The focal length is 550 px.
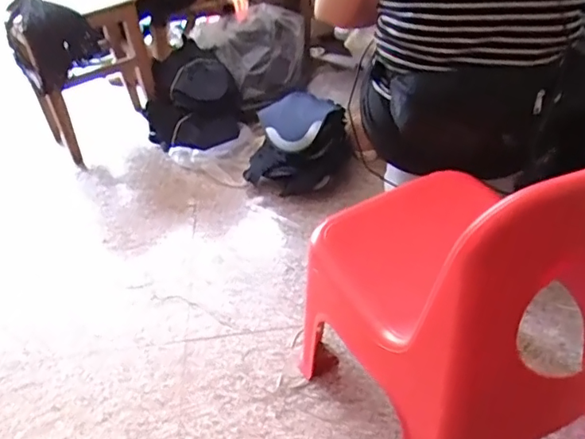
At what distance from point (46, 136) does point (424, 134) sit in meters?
1.392

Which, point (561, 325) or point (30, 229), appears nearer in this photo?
point (561, 325)

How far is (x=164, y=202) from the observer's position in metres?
1.526

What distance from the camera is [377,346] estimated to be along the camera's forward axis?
2.296 ft

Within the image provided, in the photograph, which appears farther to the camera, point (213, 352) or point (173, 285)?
point (173, 285)

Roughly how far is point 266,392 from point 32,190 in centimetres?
103.8

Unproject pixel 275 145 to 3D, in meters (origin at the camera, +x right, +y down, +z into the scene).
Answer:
(-0.045, -0.193, 1.451)

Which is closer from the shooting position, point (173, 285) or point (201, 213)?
point (173, 285)

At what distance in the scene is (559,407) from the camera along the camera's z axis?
25.23 inches

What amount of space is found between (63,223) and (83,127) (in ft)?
2.417

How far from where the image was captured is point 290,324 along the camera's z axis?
1.118 metres

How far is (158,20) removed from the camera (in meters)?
2.032

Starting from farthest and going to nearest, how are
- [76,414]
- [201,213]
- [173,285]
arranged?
[201,213]
[173,285]
[76,414]

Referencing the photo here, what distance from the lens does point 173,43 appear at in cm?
208.8

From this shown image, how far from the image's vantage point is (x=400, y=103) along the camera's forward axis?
996 millimetres

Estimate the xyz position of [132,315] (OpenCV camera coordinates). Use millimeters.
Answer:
(-339, 203, 1171)

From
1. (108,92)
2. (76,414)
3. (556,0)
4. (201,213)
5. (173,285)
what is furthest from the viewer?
(108,92)

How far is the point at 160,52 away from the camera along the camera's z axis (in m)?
2.141

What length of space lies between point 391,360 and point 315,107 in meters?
0.939

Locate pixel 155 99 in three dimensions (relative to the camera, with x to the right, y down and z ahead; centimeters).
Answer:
(-43.4, -37.8, 175.1)

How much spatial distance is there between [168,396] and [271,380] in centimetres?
19.1

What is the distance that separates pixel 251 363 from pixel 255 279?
8.87 inches

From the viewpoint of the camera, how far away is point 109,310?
1.184m
